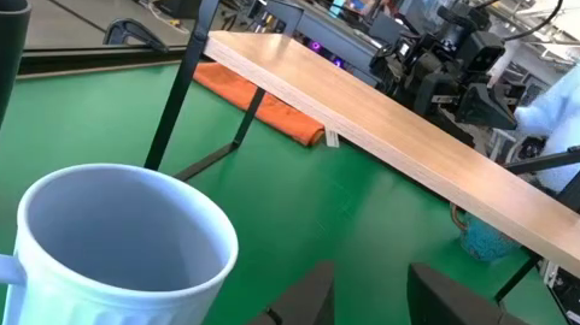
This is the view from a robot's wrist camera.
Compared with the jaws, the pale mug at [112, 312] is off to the left.
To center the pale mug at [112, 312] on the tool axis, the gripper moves 0.092 m to the left and 0.027 m down.
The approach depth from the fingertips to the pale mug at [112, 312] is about 0.022 m.
